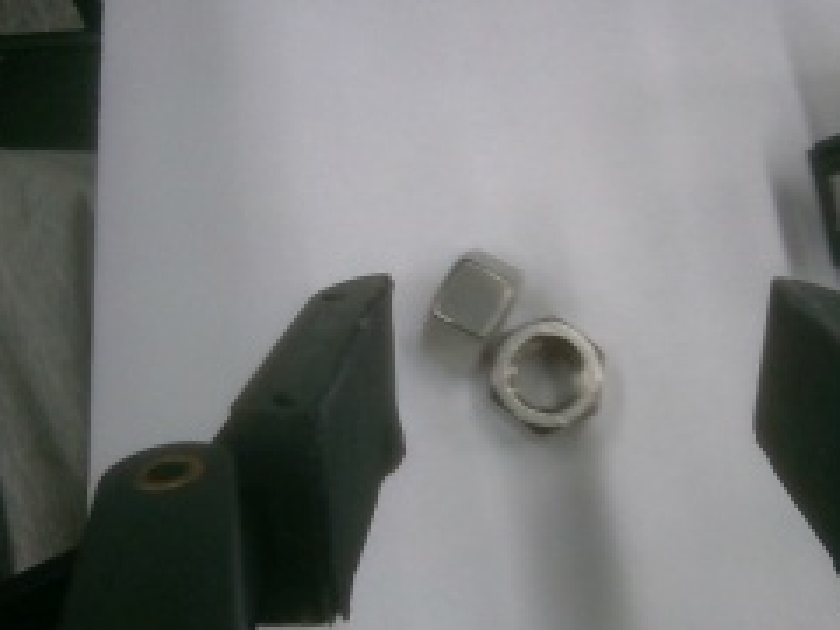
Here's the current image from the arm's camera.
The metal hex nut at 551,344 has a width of 21 millimeters.
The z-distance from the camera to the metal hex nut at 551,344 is 147 millimeters.
